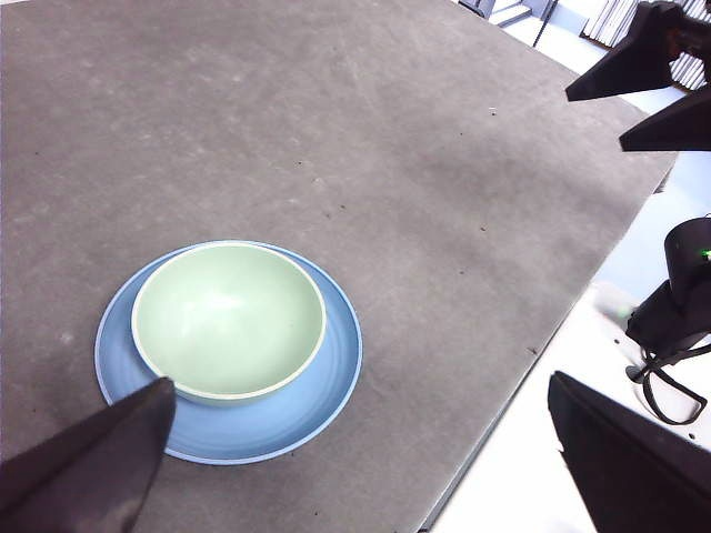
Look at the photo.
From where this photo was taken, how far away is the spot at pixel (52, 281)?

approximately 42.1 centimetres

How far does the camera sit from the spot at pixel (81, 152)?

approximately 51.8 centimetres

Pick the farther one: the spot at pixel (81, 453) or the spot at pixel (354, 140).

the spot at pixel (354, 140)

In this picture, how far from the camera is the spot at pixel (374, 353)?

approximately 44.7 centimetres

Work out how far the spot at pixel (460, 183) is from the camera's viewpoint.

approximately 63.1 centimetres

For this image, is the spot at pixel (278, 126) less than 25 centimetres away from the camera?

no

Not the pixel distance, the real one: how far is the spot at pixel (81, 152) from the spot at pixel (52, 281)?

approximately 16.4 centimetres

